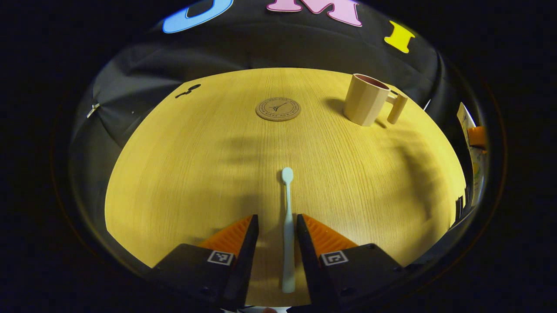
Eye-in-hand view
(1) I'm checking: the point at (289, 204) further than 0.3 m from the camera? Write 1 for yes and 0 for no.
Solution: 0
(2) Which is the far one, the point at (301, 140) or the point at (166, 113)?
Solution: The point at (166, 113)
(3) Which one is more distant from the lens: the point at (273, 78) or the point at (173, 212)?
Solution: The point at (273, 78)
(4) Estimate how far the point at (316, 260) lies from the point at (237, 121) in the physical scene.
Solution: Roughly 0.263 m
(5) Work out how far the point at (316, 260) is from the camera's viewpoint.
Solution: Roughly 0.064 m
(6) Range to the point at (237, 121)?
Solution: Roughly 0.248 m
